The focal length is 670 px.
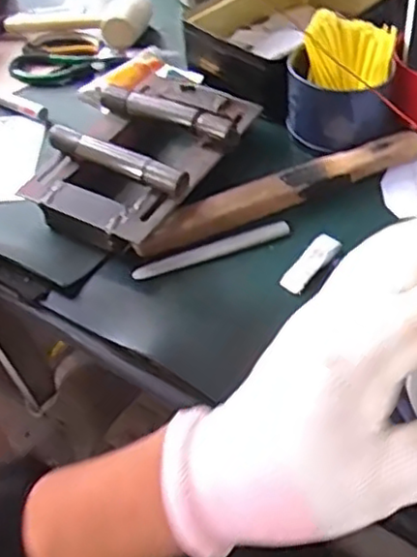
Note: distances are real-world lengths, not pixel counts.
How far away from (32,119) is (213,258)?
0.932 feet

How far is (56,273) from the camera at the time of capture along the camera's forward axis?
566 mm

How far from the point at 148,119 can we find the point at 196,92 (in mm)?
62

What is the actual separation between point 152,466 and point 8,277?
1.063 ft

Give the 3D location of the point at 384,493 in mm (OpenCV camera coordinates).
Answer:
(65, 78, 254)

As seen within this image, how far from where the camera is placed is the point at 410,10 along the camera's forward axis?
0.641 m

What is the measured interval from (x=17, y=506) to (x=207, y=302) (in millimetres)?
263

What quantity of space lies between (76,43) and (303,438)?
699 millimetres

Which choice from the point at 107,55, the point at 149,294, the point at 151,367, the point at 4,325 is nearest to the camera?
the point at 151,367

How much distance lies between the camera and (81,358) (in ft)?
4.181

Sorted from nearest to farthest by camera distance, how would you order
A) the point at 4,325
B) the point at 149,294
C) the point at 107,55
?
the point at 149,294, the point at 107,55, the point at 4,325

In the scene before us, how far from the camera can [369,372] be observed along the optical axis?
245mm

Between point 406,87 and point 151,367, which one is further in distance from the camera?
point 406,87

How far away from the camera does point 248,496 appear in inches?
10.60

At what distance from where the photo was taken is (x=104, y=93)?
2.151ft

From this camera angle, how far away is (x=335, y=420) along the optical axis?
251 millimetres

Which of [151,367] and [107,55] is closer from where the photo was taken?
[151,367]

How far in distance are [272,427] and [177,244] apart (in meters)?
0.312

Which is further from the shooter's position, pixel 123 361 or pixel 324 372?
pixel 123 361

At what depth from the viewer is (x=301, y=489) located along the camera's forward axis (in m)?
0.262

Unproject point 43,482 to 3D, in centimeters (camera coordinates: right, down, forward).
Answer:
(-7.2, 8.8, 31.9)

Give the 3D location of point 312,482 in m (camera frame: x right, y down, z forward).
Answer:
(0.039, 0.076, 0.260)

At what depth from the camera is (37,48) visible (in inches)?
32.46
